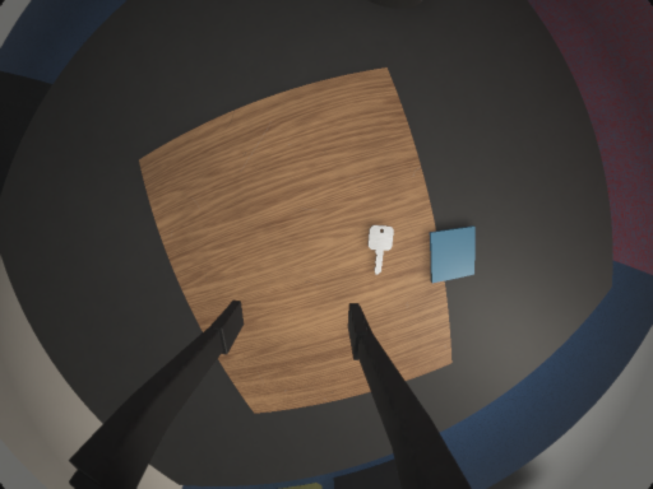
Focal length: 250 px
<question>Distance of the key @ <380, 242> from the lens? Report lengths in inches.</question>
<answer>8.8</answer>
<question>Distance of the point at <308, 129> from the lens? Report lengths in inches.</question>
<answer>8.0</answer>
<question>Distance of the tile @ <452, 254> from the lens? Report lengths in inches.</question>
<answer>9.0</answer>
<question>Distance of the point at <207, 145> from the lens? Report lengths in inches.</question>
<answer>8.0</answer>
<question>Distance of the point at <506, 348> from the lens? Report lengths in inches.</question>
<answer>10.5</answer>
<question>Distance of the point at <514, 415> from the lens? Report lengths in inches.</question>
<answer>54.1</answer>
